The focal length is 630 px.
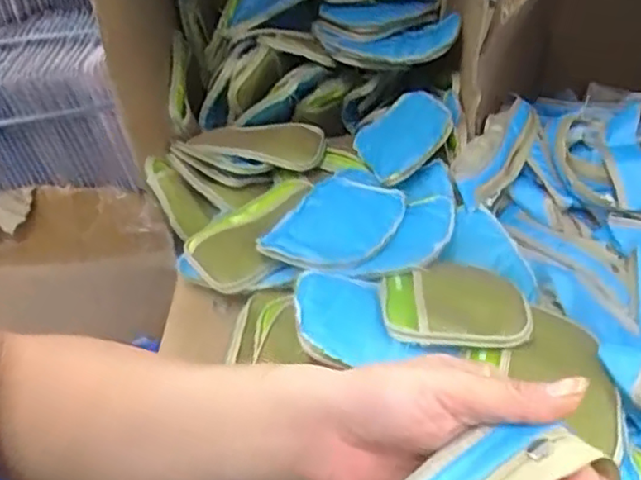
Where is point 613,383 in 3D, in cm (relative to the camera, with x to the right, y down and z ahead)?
(25.0, 12.3, 52.0)

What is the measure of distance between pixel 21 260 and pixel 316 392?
0.911 metres

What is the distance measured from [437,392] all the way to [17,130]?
92.5cm

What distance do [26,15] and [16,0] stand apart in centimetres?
2.7

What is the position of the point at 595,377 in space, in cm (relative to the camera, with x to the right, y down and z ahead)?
(24.5, 12.3, 54.4)

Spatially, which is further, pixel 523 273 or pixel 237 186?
pixel 237 186

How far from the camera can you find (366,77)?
99.9 centimetres

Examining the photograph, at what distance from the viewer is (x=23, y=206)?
1.070m

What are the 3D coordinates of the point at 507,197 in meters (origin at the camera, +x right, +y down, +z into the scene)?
(0.247, -0.056, 0.809)

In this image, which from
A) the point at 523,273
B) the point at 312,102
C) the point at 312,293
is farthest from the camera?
the point at 312,102

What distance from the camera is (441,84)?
979 mm

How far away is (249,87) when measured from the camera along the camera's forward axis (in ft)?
3.185

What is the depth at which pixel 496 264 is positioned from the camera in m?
0.692

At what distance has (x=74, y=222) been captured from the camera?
109.1 centimetres

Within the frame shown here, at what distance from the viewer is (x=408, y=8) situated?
3.226 feet

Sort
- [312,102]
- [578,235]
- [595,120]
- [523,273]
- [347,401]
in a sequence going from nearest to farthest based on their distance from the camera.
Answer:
[347,401] < [523,273] < [578,235] < [595,120] < [312,102]

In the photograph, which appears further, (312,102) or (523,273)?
(312,102)

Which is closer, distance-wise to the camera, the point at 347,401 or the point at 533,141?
the point at 347,401

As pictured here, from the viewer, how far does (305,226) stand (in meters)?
0.769

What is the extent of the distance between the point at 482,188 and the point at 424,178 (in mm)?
96

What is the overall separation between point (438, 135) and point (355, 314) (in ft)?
1.125

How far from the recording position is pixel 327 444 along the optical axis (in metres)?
0.316

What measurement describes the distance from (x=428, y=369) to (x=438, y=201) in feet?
1.610
